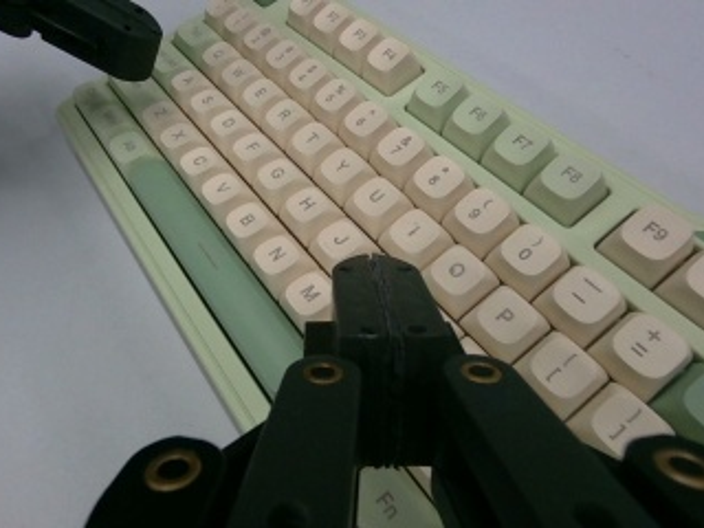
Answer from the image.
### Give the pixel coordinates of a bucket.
No bucket in view.

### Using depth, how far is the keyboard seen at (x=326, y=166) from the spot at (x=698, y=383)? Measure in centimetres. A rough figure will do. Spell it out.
Twelve centimetres.

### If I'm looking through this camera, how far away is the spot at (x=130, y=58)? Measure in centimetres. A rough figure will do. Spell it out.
Seventeen centimetres.

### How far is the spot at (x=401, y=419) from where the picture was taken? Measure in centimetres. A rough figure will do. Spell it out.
Seven centimetres.

